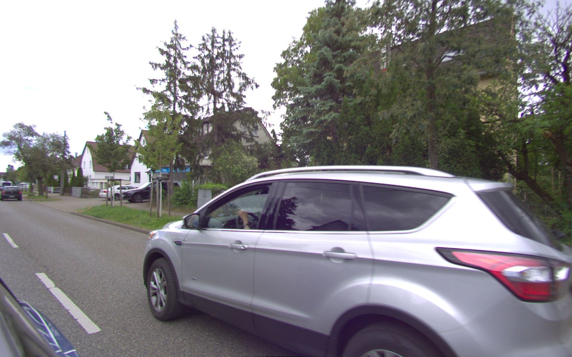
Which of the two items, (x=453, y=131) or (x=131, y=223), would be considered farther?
(x=131, y=223)

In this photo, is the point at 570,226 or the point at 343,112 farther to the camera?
the point at 343,112

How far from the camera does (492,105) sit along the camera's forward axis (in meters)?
7.97

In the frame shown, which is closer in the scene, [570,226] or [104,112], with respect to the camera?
[570,226]

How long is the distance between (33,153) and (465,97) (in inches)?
1534

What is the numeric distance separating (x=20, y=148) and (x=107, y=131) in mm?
28747

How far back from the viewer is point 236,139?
80.5 feet

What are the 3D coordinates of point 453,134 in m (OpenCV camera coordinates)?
(4.92, -1.21, 8.51)

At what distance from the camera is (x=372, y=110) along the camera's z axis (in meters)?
9.77

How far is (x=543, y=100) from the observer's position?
278 inches

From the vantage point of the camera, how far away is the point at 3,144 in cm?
3528

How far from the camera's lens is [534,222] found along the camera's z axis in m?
1.48

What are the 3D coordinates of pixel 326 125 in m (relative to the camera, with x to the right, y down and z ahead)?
(1.79, -2.06, 12.01)

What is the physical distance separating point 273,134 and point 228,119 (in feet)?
24.7

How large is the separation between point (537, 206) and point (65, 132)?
53.3 meters

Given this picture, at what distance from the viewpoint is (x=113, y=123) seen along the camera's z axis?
1683 cm

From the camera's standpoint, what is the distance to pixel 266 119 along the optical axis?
26.6m

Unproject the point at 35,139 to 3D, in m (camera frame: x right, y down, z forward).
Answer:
(-30.95, -4.70, 37.37)

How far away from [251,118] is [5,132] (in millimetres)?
33615

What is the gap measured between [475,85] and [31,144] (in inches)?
1836

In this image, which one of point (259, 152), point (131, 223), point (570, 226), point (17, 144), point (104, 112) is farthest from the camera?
point (17, 144)

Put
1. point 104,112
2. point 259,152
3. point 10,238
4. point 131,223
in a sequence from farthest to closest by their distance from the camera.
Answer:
point 259,152, point 104,112, point 131,223, point 10,238

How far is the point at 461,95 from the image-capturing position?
516cm
